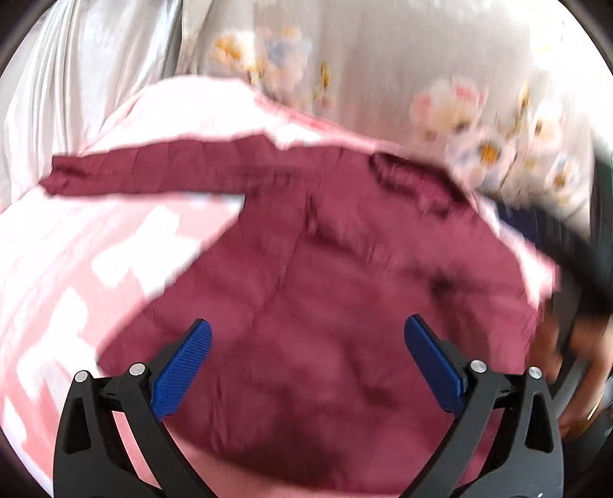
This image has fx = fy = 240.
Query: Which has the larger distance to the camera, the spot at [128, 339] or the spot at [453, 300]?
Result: The spot at [453, 300]
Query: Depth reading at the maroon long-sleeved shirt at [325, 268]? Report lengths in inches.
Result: 9.3 inches
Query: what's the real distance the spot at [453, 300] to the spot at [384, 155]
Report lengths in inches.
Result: 12.4 inches
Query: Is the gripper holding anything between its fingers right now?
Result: No, nothing
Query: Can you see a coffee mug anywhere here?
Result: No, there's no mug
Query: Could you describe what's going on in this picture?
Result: A maroon long-sleeved garment is spread out on a pink and white patterned surface, with one sleeve stretched out to the left. Behind it hangs or stands a pale, shiny fabric with a floral print. Two black gripper fingers with blue pads reach in from the bottom, and a blurry dark device with part of a hand shows at the right edge.
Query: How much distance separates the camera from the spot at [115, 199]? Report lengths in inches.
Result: 9.9 inches
